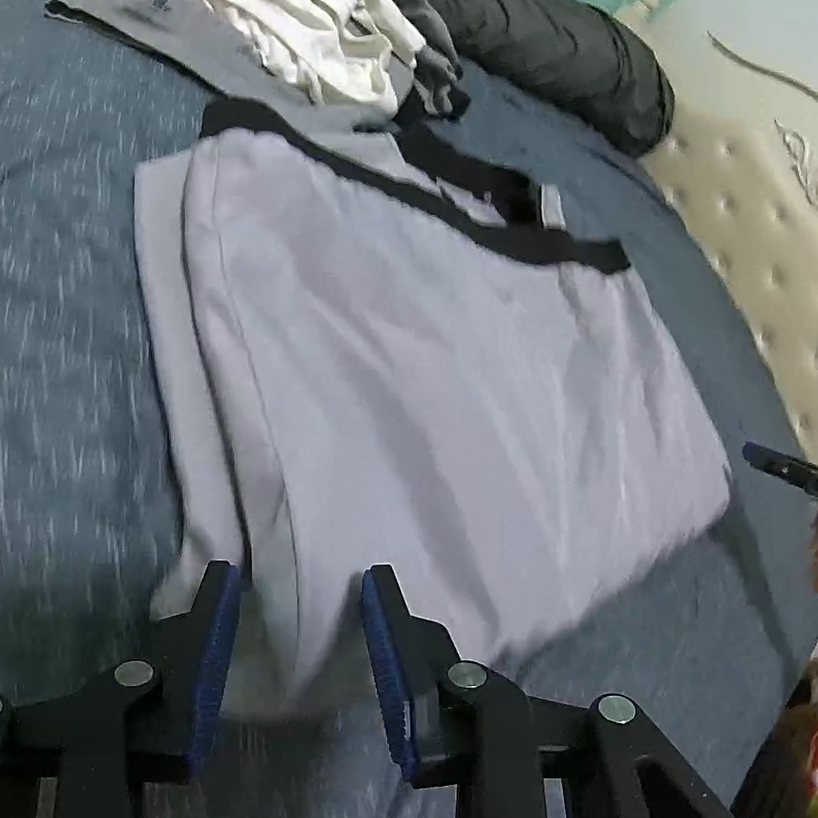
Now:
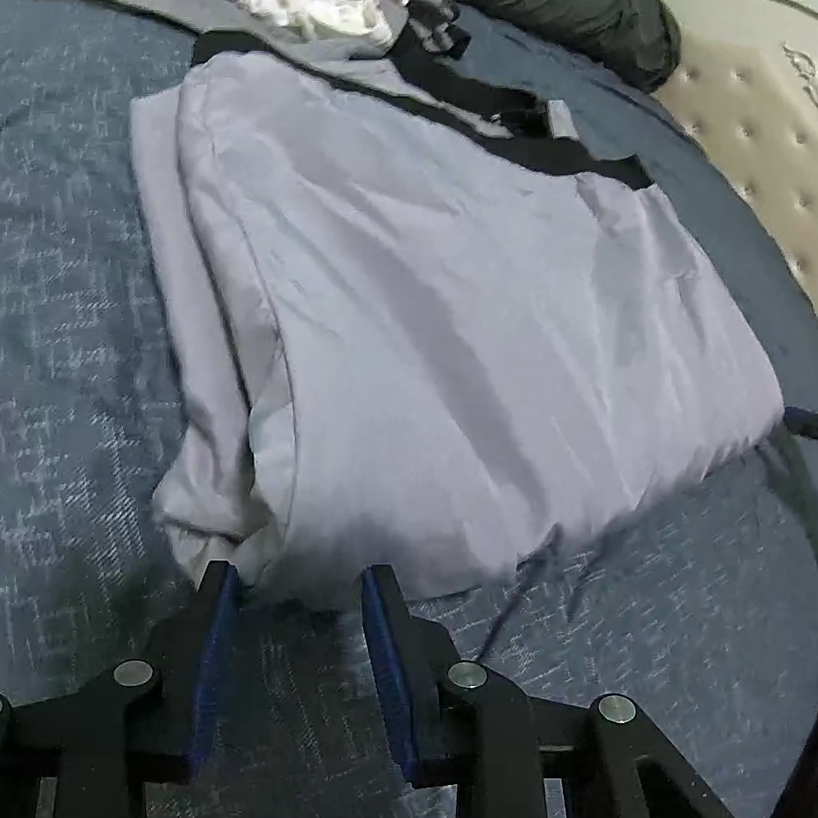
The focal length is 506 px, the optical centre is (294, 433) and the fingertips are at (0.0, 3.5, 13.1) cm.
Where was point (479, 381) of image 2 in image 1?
[449, 502]
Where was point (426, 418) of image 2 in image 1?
[400, 543]
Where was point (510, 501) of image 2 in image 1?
[467, 618]
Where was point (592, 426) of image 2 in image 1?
[546, 549]
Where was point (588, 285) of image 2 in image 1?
[559, 399]
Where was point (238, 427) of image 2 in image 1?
[236, 557]
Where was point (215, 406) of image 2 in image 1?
[214, 533]
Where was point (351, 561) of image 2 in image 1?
[331, 675]
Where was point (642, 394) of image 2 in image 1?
[597, 510]
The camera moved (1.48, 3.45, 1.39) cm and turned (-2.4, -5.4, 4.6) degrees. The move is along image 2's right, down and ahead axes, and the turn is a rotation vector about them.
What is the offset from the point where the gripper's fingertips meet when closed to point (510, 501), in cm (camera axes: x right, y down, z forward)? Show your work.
Same point in image 1: (467, 618)
Lens distortion: too large to triangulate
Depth ~ 14.4 cm
Right of the camera ~ 6.6 cm
Down from the camera ~ 2.1 cm
From the fingertips = (right, down, depth) - fingertips = (6.6, 2.1, 14.4) - (0.0, 3.5, 13.1) = (6.6, -1.4, 1.3) cm
If I closed now, would that point be between the fingertips? no
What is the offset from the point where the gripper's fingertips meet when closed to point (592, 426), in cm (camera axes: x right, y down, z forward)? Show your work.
Same point in image 1: (546, 549)
Lens distortion: too large to triangulate
Depth ~ 16.4 cm
Right of the camera ~ 11.0 cm
Down from the camera ~ -0.3 cm
From the fingertips = (right, down, depth) - fingertips = (11.0, -0.3, 16.4) - (0.0, 3.5, 13.1) = (11.0, -3.8, 3.3) cm
If I closed now, would that point be between the fingertips? no
